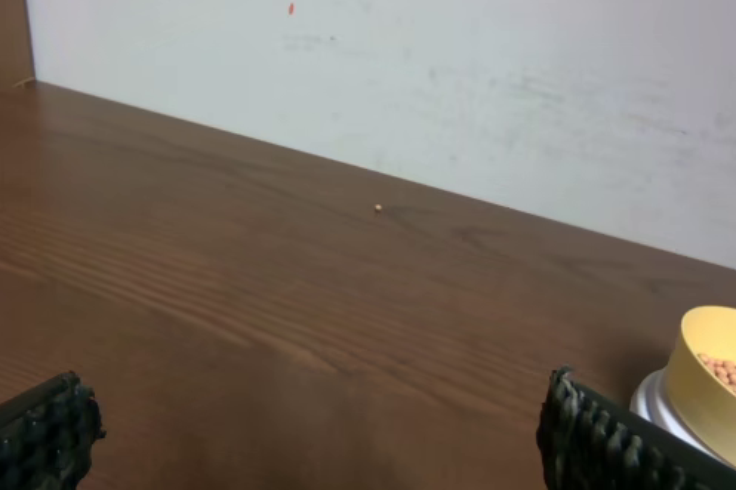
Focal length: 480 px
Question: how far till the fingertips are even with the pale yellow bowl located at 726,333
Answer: approx. 18.2 centimeters

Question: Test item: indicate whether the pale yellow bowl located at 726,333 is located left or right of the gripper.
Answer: right

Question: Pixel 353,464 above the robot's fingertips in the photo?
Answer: no

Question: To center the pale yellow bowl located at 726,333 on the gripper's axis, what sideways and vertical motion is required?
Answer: right 26.3 centimeters and down 12.1 centimeters

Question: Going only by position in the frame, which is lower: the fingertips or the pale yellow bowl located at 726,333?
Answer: the fingertips

